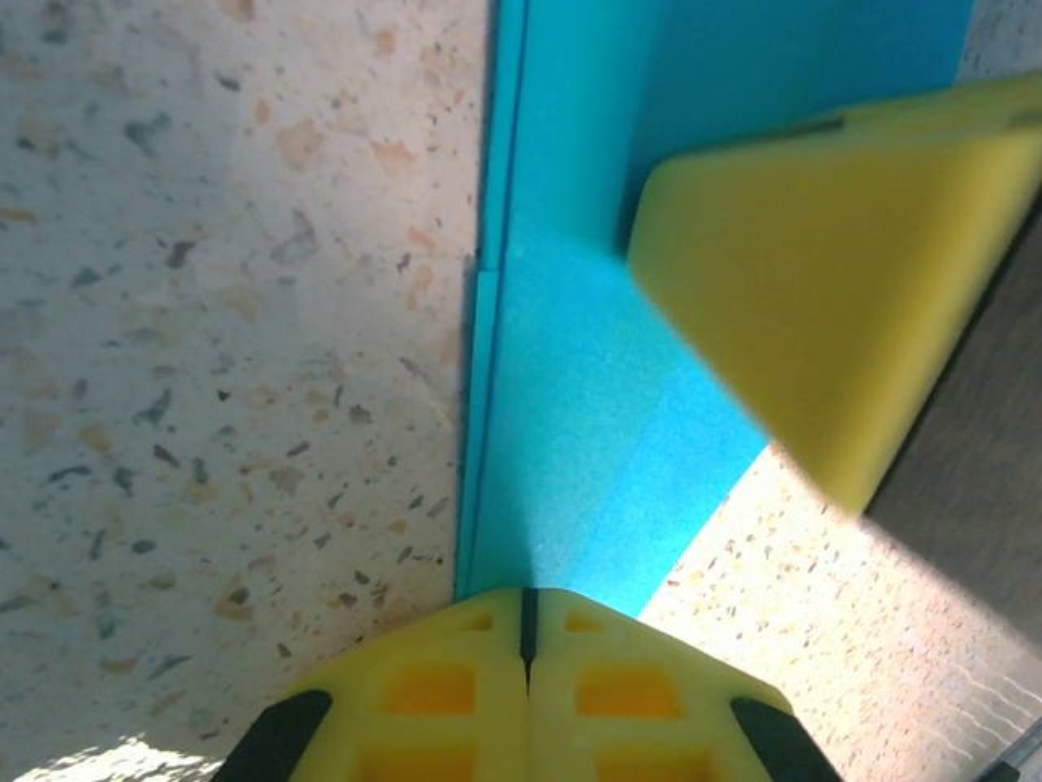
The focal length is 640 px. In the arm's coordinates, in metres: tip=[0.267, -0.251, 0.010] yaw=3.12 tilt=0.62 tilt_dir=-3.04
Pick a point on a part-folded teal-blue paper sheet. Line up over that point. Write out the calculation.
Part-folded teal-blue paper sheet: pixel (609, 443)
Where the gripper would land: (519, 613)
Gap right in the picture ≈ 0.015 m
Gap up in the picture ≈ 0.024 m
Picture right, in the arm's axes = (cos(yaw), sin(yaw)) = (cos(3.12), sin(3.12)) = (-1.000, 0.022)
Picture up, in the arm's axes = (-sin(yaw), cos(yaw)) = (-0.022, -1.000)
Move = gap right × picture right + gap up × picture up = 0.015 × (-1.000, 0.022) + 0.024 × (-0.022, -1.000) = (-0.016, -0.024) m
New position = tip + move = (0.267, -0.251) + (-0.016, -0.024) = (0.251, -0.275) m
Length of the move = √((-0.016)² + (-0.024)²) = 0.029 m
Lined up already (within 0.02 m)? 0.029 ≥ 0.02, so no
